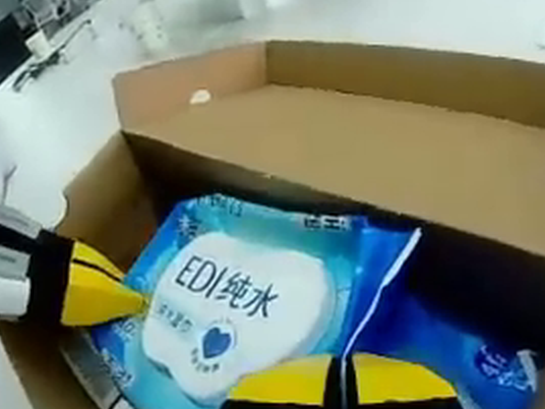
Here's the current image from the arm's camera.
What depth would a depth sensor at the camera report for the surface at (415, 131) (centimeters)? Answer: 23.0
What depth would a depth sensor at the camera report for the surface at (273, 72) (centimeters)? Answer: 36.8
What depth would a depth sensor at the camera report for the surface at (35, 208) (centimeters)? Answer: 48.4
